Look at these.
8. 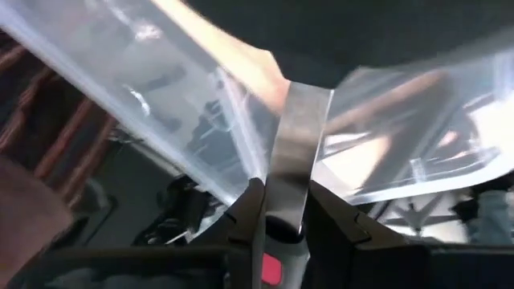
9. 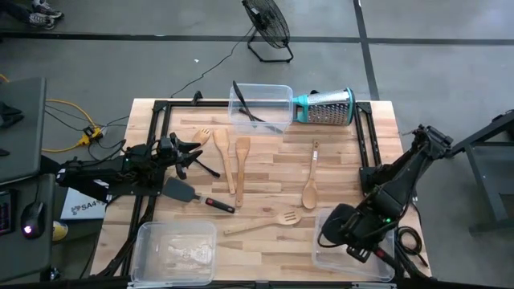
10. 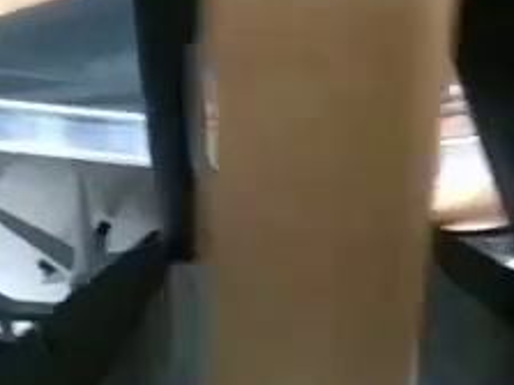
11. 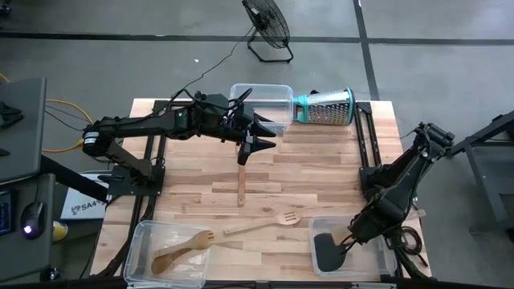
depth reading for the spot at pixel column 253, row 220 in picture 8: 6.9 centimetres
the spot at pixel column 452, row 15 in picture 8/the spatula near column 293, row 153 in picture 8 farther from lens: the spatula near column 293, row 153 in picture 8
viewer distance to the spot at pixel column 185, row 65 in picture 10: 8.4 centimetres
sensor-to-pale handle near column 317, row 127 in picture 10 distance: 7.9 centimetres
